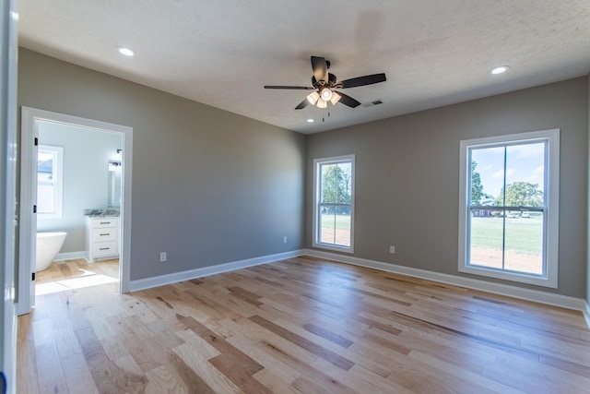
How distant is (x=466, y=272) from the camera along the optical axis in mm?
3926

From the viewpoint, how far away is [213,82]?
11.3ft

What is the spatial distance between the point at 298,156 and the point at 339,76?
9.28ft

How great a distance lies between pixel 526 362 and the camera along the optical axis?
7.00ft

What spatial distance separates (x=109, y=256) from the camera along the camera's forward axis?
5.20m

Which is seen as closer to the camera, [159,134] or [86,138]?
[159,134]

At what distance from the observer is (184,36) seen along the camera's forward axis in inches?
98.0

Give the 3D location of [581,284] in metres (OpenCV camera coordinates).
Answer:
(3.36, 1.03, 3.14)

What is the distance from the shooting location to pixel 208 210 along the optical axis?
14.2ft

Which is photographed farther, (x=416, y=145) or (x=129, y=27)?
(x=416, y=145)

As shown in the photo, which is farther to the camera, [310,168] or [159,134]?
[310,168]

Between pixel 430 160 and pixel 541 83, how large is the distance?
1560 mm

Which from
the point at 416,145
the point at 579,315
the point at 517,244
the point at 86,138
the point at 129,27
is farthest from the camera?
the point at 86,138

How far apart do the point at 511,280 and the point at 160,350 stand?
4.22 metres

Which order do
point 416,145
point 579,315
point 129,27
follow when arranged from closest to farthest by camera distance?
point 129,27, point 579,315, point 416,145

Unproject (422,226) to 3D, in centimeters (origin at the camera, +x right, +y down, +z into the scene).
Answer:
(209, 48, 438)

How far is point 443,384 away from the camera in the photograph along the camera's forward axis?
1873mm

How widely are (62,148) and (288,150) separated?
14.2 ft

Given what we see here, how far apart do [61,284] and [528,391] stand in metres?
5.17

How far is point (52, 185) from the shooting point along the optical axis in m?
5.06

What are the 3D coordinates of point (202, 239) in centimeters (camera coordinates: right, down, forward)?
(-147, 67, 426)

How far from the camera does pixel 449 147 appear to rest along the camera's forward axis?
412 centimetres

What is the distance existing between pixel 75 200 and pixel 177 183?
113 inches
